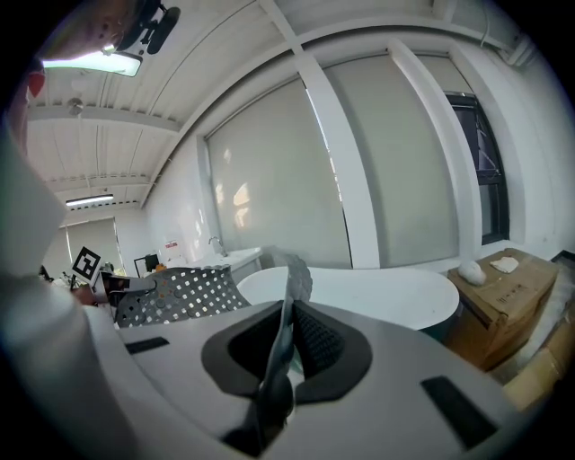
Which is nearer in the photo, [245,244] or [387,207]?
[387,207]

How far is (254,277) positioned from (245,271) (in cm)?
20.6

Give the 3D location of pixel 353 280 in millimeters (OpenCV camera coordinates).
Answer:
(484, 349, 931)

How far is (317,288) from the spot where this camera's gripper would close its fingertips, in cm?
104.0

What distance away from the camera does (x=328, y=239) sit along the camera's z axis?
3.977ft

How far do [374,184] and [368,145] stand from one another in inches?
13.14

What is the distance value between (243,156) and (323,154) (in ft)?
3.091

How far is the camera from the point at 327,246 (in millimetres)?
1227

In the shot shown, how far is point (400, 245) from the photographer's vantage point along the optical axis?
945mm

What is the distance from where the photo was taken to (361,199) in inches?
35.91

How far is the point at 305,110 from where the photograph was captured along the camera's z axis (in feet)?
3.454

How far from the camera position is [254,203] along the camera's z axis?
4.815ft

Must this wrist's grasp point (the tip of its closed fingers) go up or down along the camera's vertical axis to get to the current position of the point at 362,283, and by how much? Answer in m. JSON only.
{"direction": "down", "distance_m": 0.311}

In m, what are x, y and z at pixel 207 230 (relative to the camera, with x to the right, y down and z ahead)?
(-1.082, -0.050, 1.664)

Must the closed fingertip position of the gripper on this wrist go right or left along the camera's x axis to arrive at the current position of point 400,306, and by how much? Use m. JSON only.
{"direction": "right", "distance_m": 0.758}

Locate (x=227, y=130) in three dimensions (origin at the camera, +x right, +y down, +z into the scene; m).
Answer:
(-0.815, -1.384, 1.467)

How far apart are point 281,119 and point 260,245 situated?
1.388m

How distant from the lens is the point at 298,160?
46.77 inches

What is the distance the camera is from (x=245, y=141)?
1.382 meters

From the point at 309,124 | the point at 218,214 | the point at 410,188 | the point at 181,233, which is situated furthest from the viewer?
the point at 181,233

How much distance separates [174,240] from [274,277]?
215.0cm

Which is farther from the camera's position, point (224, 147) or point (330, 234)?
point (224, 147)

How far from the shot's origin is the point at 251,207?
1497mm

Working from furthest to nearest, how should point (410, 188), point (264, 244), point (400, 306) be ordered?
point (264, 244) → point (410, 188) → point (400, 306)

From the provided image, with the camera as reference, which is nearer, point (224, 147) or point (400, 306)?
point (400, 306)

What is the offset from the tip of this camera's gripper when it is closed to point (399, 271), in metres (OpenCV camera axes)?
(0.791, 0.214, 0.683)

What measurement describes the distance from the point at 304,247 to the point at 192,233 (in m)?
1.746
